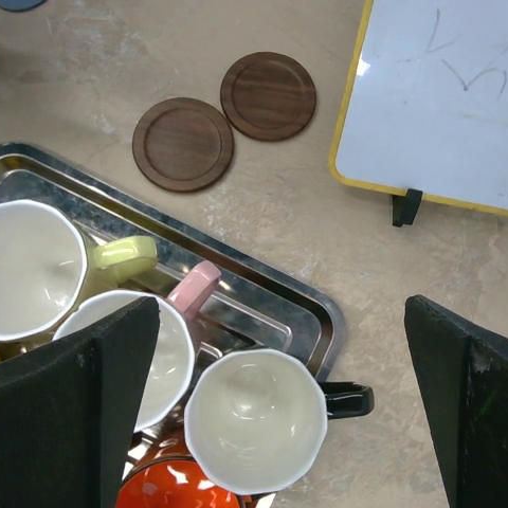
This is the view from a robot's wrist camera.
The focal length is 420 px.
To centre the small whiteboard at (481,103), which direction would be counterproductive to pan, left or right?

Left.

Which side edge of the image, left or right, would the small whiteboard at (481,103) reach if pushed sideways along the longest route out?

Left.

